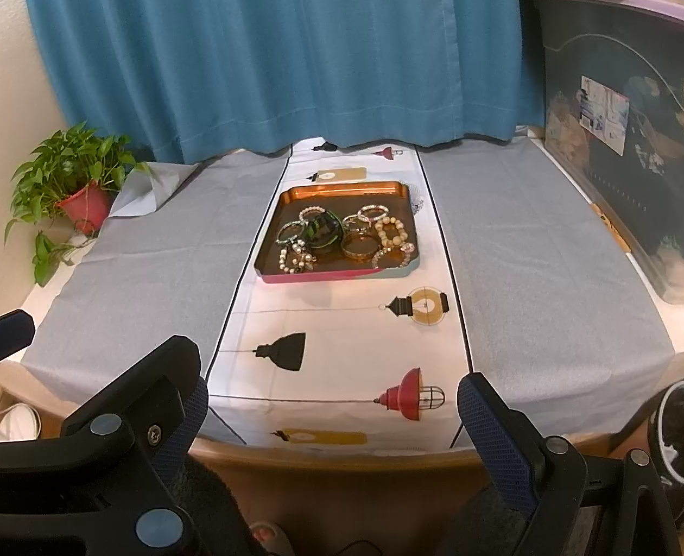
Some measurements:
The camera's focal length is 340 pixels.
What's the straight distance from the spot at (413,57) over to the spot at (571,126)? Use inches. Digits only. 15.0
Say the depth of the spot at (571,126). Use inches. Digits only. 21.9
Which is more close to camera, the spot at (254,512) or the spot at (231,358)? spot at (231,358)
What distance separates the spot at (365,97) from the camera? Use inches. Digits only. 27.0
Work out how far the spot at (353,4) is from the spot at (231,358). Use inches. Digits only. 27.9
